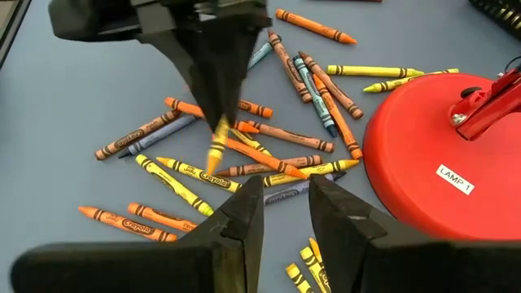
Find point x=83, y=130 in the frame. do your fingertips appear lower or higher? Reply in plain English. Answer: In the frame, the fingertips appear lower than point x=83, y=130.
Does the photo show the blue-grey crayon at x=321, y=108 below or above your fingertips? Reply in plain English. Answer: In the photo, the blue-grey crayon at x=321, y=108 is above the fingertips.
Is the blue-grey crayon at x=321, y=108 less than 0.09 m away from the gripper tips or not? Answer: Nope.
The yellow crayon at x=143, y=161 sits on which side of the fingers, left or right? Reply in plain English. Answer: The yellow crayon at x=143, y=161? left.
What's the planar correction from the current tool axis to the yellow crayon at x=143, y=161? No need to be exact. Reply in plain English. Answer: Move the gripper 0.12 m left and 0.04 m down.
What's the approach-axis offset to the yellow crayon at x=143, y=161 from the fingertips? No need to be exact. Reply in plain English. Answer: About 0.12 m, forward only.
